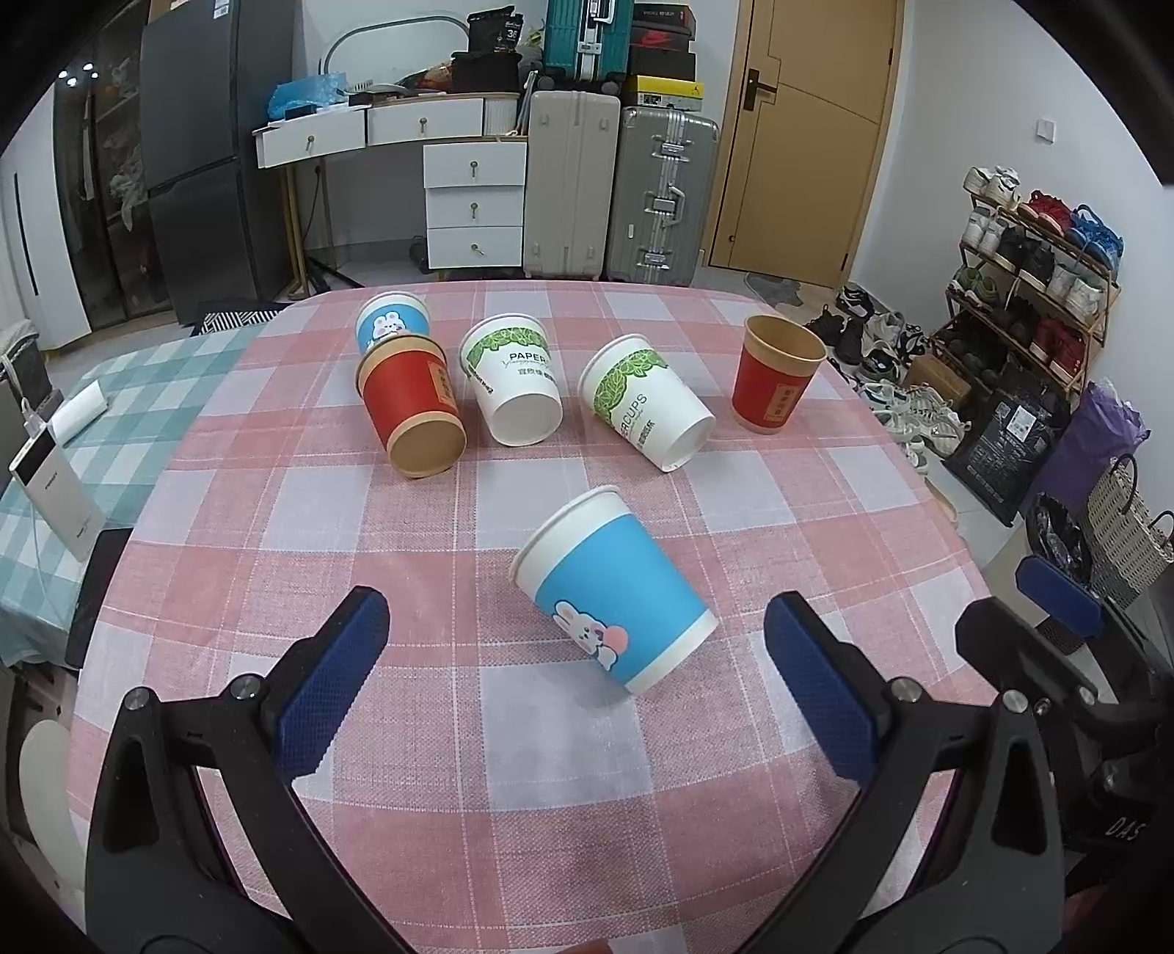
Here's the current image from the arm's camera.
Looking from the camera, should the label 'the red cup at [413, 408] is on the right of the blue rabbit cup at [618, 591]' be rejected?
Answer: yes
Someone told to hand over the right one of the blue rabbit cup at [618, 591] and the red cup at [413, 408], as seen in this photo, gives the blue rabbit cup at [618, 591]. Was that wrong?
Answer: no
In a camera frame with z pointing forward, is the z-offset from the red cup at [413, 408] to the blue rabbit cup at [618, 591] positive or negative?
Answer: negative
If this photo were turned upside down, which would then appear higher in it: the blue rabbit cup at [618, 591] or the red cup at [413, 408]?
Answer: the blue rabbit cup
